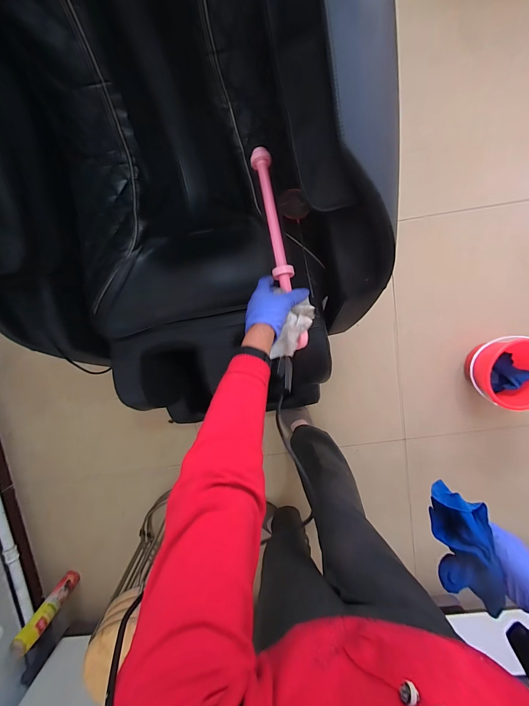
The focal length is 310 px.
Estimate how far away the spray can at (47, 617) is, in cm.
113.1
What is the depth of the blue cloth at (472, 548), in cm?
50.8
